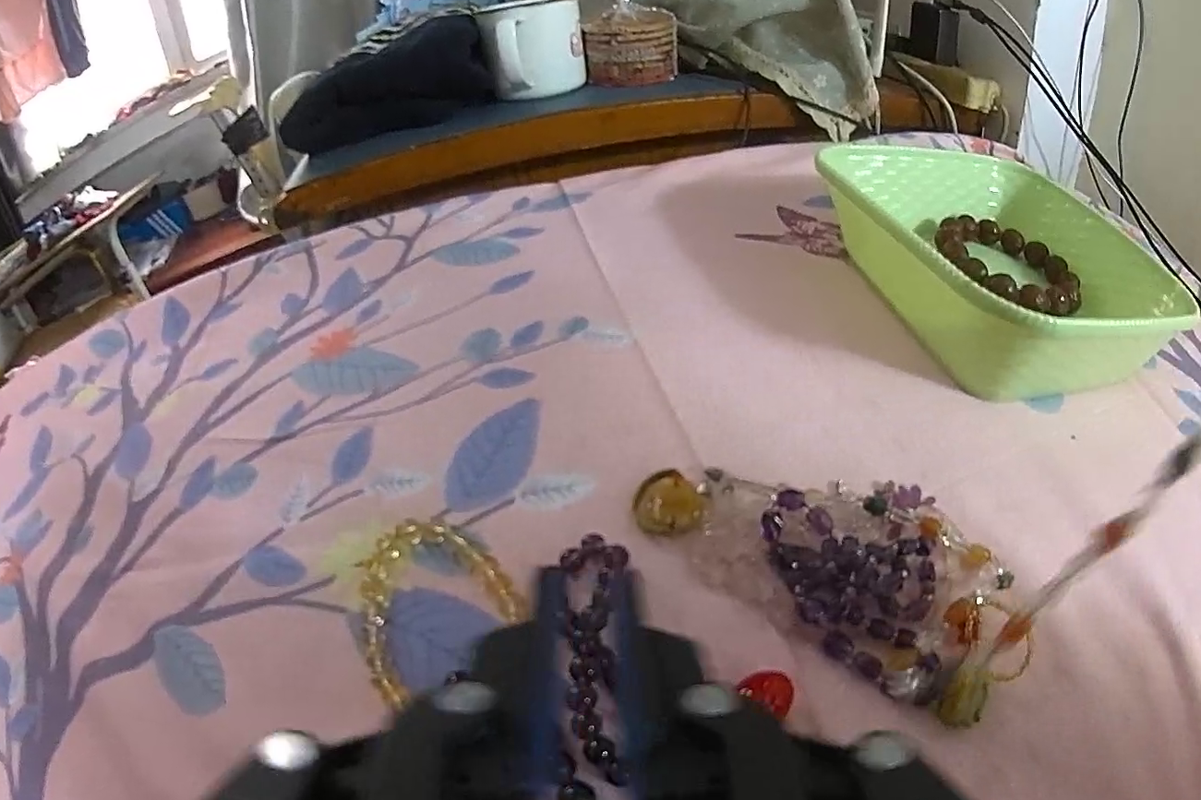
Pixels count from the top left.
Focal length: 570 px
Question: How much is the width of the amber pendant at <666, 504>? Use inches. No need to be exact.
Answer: Approximately 1 in.

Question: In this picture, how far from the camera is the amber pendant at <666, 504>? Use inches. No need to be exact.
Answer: The camera is 7 in from the amber pendant at <666, 504>.

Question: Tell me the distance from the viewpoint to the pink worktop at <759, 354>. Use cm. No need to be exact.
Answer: It's about 22 cm away.

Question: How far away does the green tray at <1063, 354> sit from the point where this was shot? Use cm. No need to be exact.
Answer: Maybe 15 cm.

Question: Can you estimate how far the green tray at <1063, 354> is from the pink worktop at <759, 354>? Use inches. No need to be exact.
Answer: I get 5 in.

